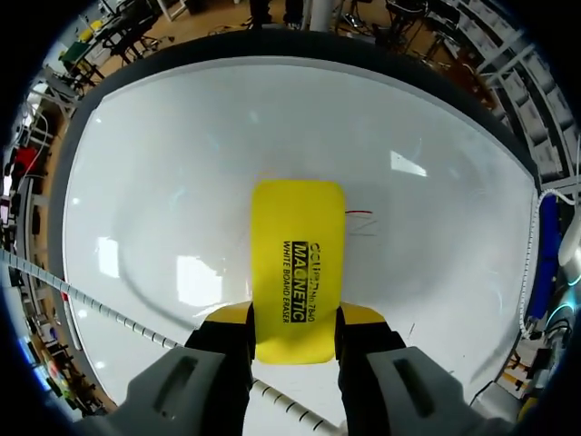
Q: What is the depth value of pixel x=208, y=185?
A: about 12.7 cm
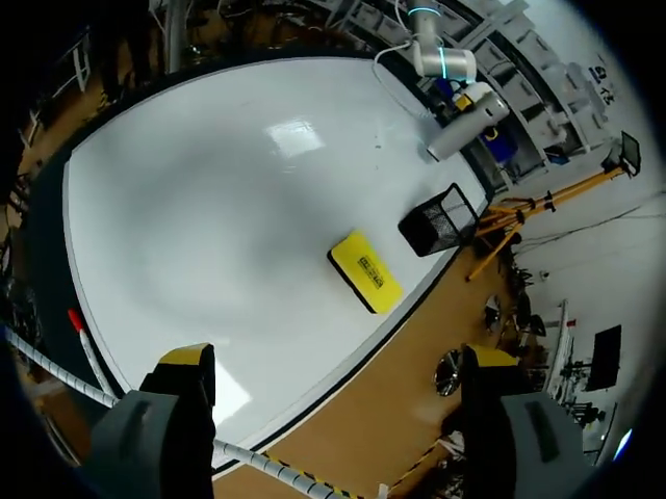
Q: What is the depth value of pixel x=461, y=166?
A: about 50.5 cm
